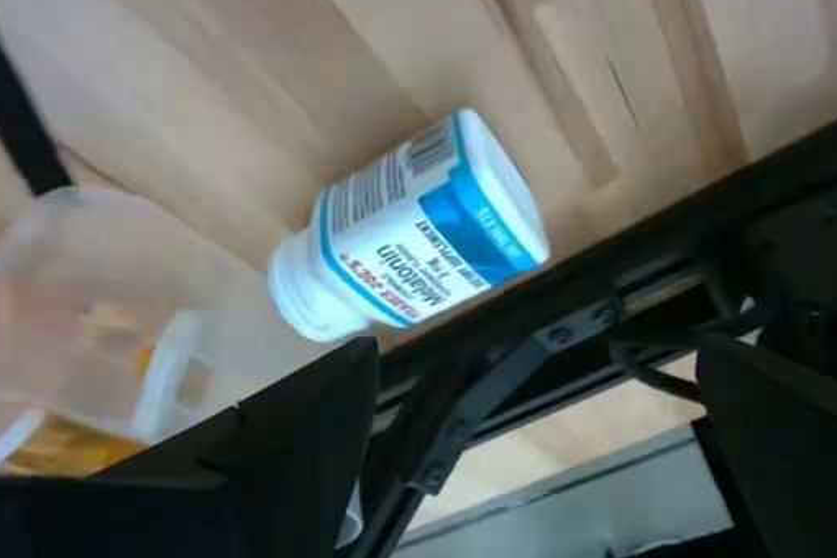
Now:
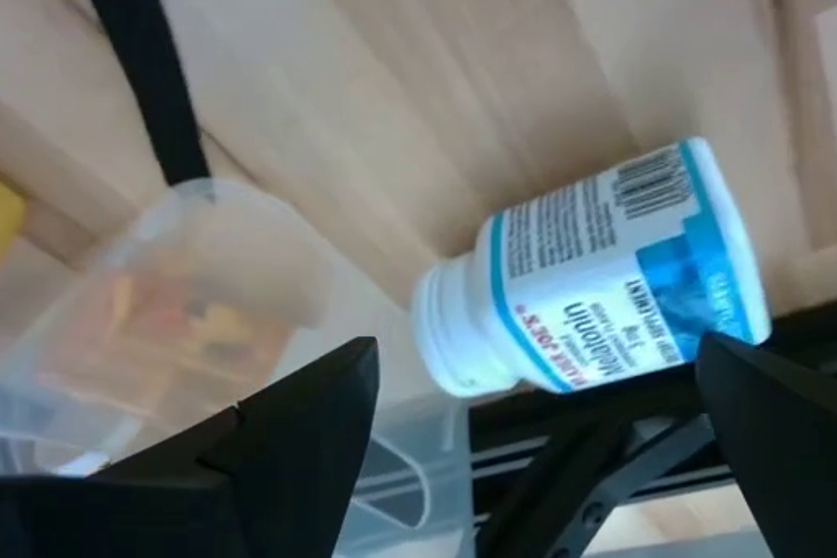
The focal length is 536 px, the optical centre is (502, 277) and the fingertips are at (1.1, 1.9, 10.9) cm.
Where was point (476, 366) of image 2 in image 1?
[327, 313]
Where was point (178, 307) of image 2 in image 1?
[64, 307]
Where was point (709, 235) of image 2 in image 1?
[467, 179]
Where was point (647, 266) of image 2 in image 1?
[429, 209]
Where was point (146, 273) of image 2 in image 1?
[26, 278]
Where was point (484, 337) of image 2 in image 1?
[326, 286]
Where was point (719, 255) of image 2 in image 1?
[478, 193]
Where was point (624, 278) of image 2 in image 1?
[414, 221]
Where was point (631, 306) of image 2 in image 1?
[426, 242]
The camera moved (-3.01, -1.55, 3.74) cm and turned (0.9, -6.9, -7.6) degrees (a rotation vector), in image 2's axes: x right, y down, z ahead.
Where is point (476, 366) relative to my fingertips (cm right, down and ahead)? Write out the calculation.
Match in image 1: (327, 313)
Lens distortion: small
With the camera's turn undone = (327, 313) rotated by (-0.9, 6.9, 7.6) degrees = (392, 302)
Parallax in x = 392 - 476 = -84 px
Pixels from centre = 392 - 502 = -110 px
Depth = (focal length * move right - pixels from centre * move ahead) / parallax = (536 * (-3.01) - (-110) * 3.74) / (-84) = (-1613.36 - (-411.4)) / (-84) = -1201.96 / (-84) = 14.3 cm
Right of the camera = (x - centre x) * depth / focal length = (476 - 502) * 14.3 / 536 = -0.7 cm
Down from the camera = (y - centre y) * depth / focal length = (366 - 277) * 14.3 / 536 = 2.4 cm
From the fingertips = (right, down, depth) - fingertips = (-0.7, 2.4, 14.3) - (1.1, 1.9, 10.9) = (-1.8, 0.5, 3.4) cm
Would the fingertips close on that exact spot? no
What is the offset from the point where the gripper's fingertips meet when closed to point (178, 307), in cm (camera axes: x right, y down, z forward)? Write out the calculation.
Match in image 1: (64, 307)
Lens distortion: small
With the camera's turn undone = (64, 307) rotated by (-0.9, 6.9, 7.6) degrees = (162, 263)
Parallax in y = 263 - 307 = -44 px
Pixels from centre = 263 - 277 = -14 px
Depth = (focal length * move down - pixels from centre * move ahead) / parallax = (536 * (-1.55) - (-14) * 3.74) / (-44) = (-830.8 - (-52.36)) / (-44) = -778.44 / (-44) = 17.7 cm
Right of the camera = (x - centre x) * depth / focal length = (178 - 502) * 17.7 / 536 = -10.7 cm
Down from the camera = (y - centre y) * depth / focal length = (307 - 277) * 17.7 / 536 = 1.0 cm
From the fingertips = (right, down, depth) - fingertips = (-10.7, 1.0, 17.7) - (1.1, 1.9, 10.9) = (-11.8, -0.9, 6.8) cm
Would the fingertips close on that exact spot? no
